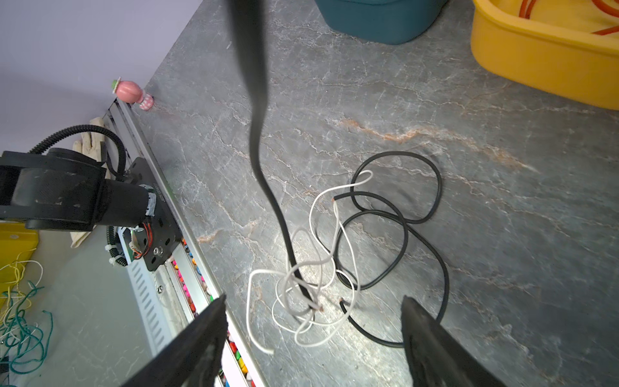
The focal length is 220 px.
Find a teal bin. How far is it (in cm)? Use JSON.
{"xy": [388, 22], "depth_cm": 21.0}
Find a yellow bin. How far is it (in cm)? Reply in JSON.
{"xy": [546, 51], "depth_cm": 14.2}
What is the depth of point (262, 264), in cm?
25.2
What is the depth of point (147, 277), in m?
0.327
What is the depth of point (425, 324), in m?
0.076
